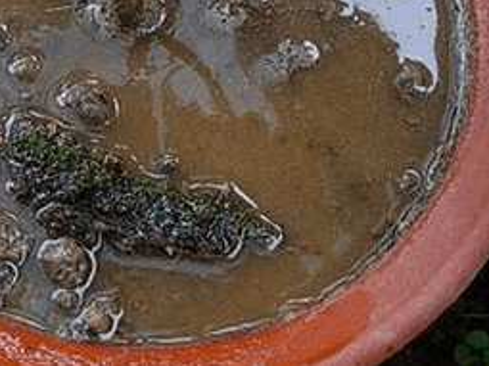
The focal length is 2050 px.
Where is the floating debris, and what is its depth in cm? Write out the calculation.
Location: (123, 198)
Opposite edges: (6, 156), (271, 250)
Apparent size = √((271 - 6)² + (250 - 156)²) = 281 px
Physical size ≈ 10.0 cm
Distance = focal length × physical size / apparent size = 2050 × 10.0 / 281 = 73.0 cm
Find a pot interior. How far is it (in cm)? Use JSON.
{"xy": [183, 102], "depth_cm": 75.4}
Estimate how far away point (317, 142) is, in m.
0.746
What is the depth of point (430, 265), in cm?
71.1
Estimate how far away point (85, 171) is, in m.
0.731
